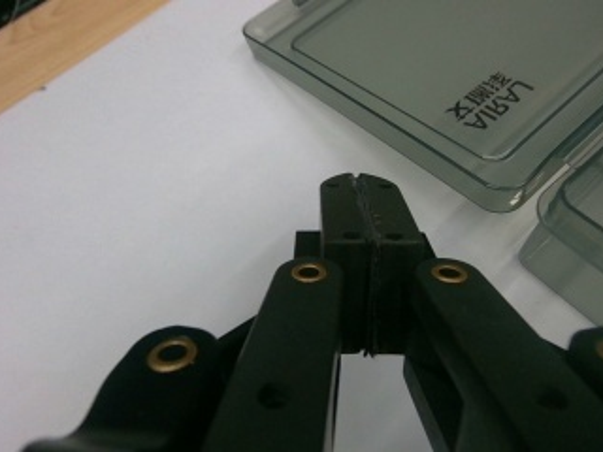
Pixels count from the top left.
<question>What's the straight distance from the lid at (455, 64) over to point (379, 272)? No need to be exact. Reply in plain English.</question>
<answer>approx 12 cm</answer>
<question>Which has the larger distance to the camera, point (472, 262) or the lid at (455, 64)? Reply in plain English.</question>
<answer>Looks like the lid at (455, 64).</answer>
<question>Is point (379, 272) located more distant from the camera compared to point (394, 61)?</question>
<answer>no</answer>
